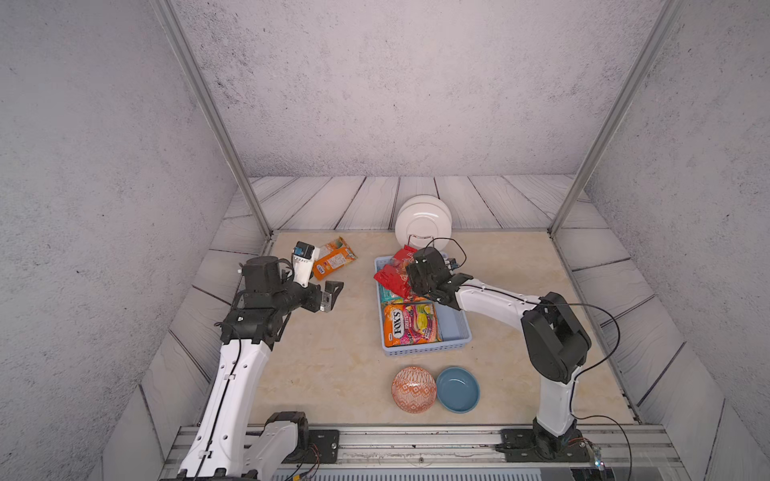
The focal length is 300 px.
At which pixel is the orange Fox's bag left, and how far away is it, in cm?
(405, 324), 89.6 cm
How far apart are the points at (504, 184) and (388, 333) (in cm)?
67.7
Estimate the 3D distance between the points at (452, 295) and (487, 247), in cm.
56.9
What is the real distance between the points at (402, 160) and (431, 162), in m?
0.10
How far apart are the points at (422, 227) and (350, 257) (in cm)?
29.6
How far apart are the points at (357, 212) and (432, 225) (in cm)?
32.7
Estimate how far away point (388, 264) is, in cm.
100.8
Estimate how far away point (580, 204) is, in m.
1.12
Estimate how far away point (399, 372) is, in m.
0.81
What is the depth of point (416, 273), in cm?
76.4
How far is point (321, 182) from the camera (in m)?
1.10
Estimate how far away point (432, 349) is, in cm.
88.4
